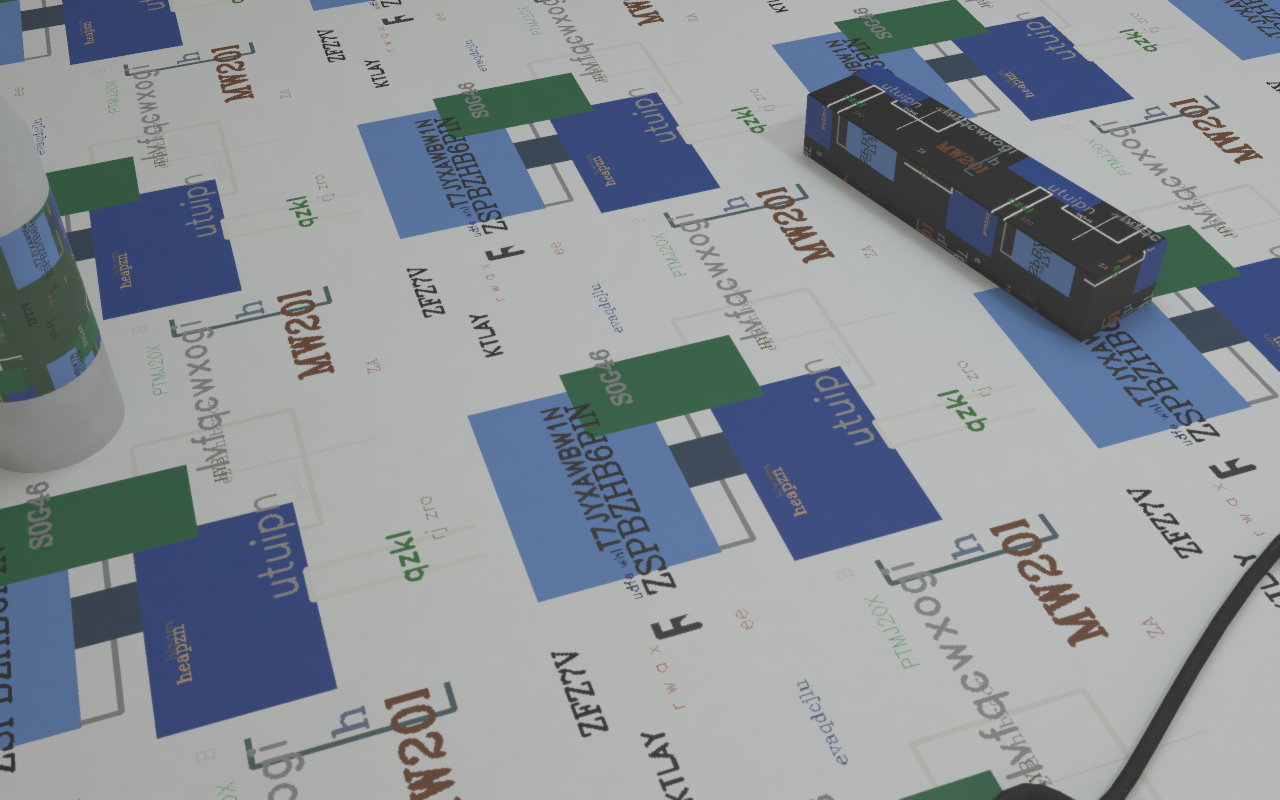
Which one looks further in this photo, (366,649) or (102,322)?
(102,322)

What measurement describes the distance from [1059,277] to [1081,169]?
0.130 metres

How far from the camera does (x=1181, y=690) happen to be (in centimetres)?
52.4

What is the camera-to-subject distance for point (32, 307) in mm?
569

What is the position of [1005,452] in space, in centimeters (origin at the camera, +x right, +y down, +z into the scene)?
(15.1, 2.2, 61.9)

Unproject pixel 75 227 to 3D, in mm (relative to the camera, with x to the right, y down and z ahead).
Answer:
(-280, -86, 743)

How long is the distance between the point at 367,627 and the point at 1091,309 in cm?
33.9

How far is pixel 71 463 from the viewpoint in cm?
62.0

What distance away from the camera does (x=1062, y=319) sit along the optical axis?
2.201 feet

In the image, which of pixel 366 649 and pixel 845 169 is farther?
pixel 845 169

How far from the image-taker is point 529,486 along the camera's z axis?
60.8cm

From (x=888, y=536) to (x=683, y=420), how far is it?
103mm

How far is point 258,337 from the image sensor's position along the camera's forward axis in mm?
679

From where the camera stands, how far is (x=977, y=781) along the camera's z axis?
0.505 meters

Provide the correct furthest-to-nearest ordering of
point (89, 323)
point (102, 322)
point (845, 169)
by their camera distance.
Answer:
1. point (845, 169)
2. point (102, 322)
3. point (89, 323)

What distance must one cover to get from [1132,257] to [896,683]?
236 mm

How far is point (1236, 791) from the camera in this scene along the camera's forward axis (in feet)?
1.643

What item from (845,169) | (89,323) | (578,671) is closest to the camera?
(578,671)

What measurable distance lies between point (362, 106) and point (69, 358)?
0.915 feet

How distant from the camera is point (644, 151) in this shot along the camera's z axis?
78.4 centimetres

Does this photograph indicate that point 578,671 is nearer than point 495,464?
Yes

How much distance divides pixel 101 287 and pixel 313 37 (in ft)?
0.788

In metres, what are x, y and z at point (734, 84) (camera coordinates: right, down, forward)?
(0.052, -0.175, 0.832)
